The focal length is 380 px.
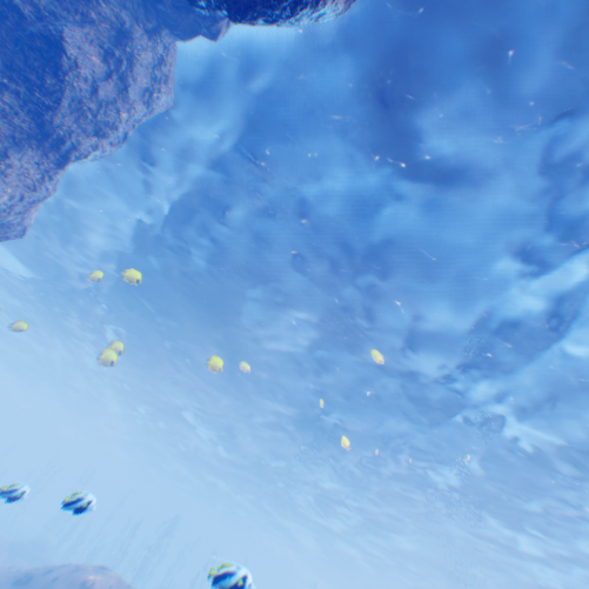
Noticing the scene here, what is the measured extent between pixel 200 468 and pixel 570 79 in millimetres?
46441

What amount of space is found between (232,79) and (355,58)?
326cm

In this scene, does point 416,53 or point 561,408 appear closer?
point 416,53

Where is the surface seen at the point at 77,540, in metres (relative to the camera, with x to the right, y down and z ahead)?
(-22.77, 25.58, 41.84)

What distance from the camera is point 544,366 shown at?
37.5ft

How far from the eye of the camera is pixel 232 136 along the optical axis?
10370 mm

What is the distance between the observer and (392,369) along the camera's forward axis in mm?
14946

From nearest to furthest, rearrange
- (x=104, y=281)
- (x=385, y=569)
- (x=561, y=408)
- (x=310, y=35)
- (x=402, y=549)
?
(x=310, y=35) → (x=561, y=408) → (x=104, y=281) → (x=402, y=549) → (x=385, y=569)

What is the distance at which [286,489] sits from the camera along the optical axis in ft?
112

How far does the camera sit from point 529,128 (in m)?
7.20

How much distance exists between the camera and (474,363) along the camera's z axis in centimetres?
1271

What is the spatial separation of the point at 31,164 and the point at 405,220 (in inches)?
342

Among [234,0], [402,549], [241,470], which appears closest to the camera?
[234,0]

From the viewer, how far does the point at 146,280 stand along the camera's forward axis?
18.4 m

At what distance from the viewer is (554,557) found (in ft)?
67.7

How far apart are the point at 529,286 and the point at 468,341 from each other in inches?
117

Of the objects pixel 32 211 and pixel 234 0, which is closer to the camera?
pixel 234 0

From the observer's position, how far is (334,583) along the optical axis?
6036 centimetres

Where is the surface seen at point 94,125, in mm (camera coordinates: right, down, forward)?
(-4297, -3663, 7971)

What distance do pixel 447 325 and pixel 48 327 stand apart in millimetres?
30972

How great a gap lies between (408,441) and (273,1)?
60.7 ft

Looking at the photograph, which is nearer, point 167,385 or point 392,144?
point 392,144

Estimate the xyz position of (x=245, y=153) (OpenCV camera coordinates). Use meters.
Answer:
(-1.41, -4.08, 10.58)
